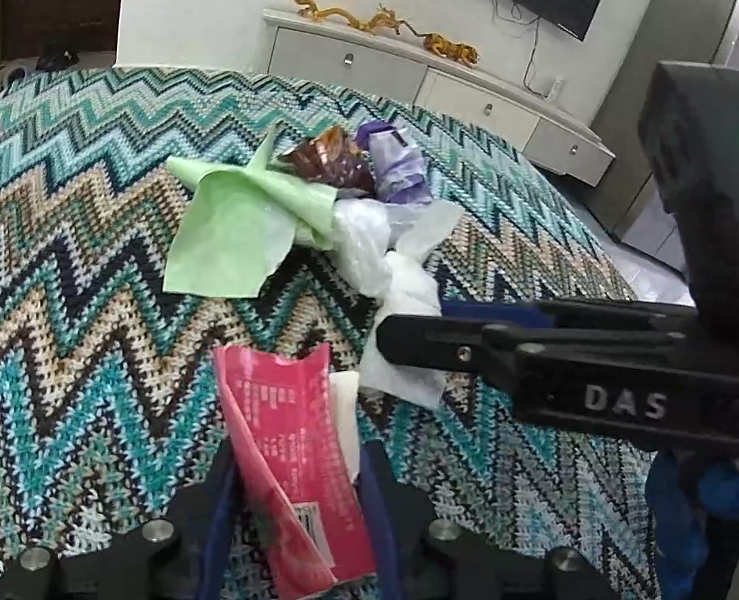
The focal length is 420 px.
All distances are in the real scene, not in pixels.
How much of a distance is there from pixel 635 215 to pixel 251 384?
7.497 ft

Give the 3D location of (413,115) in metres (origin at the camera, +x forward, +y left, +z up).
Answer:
(0.445, -0.056, 0.210)

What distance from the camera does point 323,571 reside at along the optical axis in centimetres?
9.1

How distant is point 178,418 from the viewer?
0.429ft

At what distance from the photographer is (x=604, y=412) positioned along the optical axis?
0.083 meters

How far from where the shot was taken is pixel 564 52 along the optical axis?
67.41 inches

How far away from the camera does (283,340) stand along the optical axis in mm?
170

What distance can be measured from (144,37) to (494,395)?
6.130 ft

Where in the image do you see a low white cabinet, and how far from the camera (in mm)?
(376, 62), 1397 mm

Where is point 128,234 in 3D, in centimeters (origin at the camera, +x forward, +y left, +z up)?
(18.2, 11.8, 3.6)

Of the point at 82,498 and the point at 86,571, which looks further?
the point at 82,498

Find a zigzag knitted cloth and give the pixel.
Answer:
(3,325)

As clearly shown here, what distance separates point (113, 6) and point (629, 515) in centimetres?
254.6

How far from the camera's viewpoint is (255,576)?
10.1cm

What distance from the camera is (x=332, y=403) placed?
0.375 ft

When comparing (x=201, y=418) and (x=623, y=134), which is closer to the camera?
(x=201, y=418)

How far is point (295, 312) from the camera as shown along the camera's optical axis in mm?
183

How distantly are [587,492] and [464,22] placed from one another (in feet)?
6.401

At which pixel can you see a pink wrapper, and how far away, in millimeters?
(295, 469), 102 millimeters

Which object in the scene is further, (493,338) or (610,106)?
(610,106)
